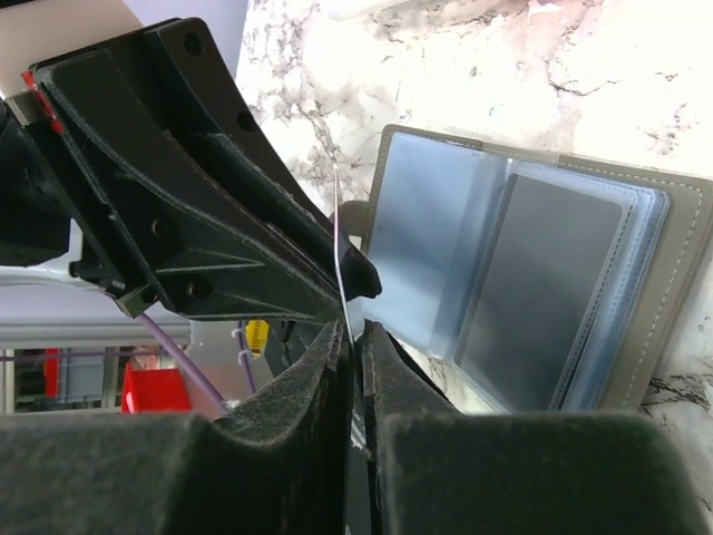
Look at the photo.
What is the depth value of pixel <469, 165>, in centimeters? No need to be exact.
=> 20 centimeters.
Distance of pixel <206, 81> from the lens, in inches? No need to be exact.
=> 7 inches.
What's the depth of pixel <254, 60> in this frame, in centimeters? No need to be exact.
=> 55 centimeters.
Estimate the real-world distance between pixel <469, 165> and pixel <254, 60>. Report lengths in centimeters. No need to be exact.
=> 42 centimeters.
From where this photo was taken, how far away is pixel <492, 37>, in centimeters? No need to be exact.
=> 22 centimeters.
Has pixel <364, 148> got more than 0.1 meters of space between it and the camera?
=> Yes.
